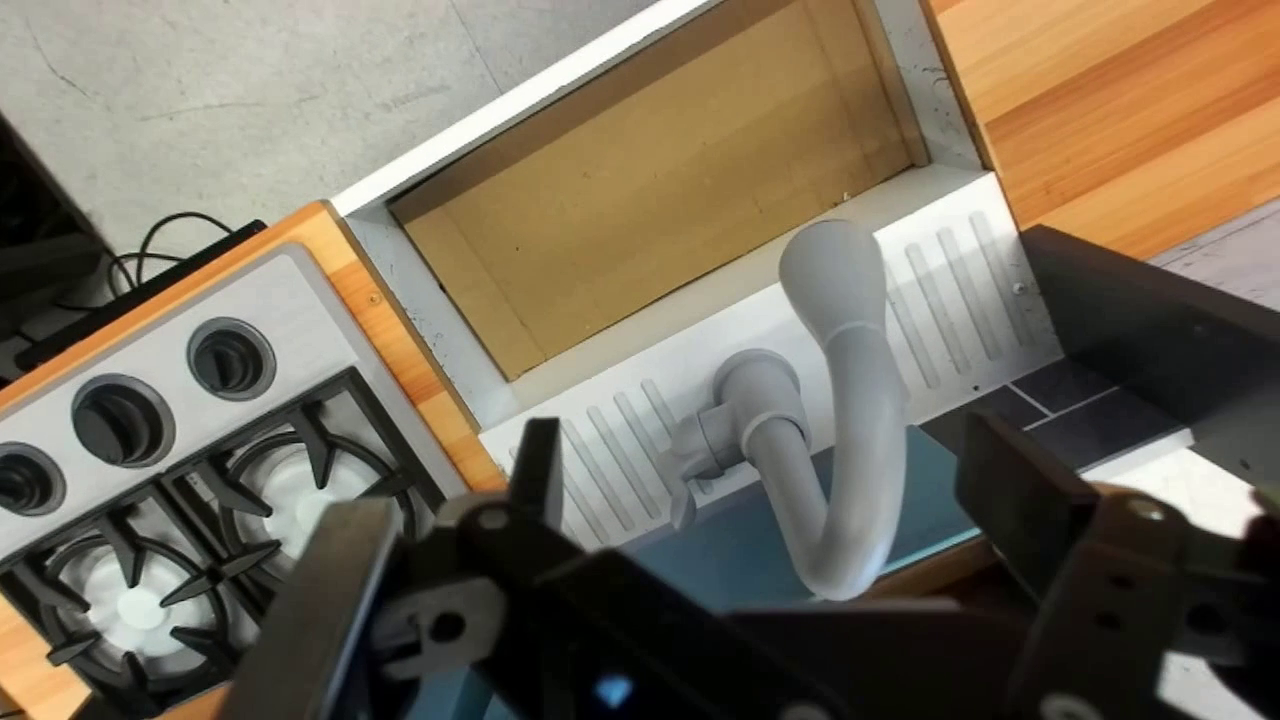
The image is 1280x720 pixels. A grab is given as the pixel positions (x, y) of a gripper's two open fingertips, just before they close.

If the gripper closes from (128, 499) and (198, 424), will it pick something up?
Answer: No

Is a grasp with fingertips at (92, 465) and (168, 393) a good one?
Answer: Yes

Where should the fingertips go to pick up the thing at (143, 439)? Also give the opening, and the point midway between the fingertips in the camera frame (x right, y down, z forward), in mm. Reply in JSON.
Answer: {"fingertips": [[99, 470], [142, 368]], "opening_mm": 71, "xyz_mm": [-292, 34, 414]}

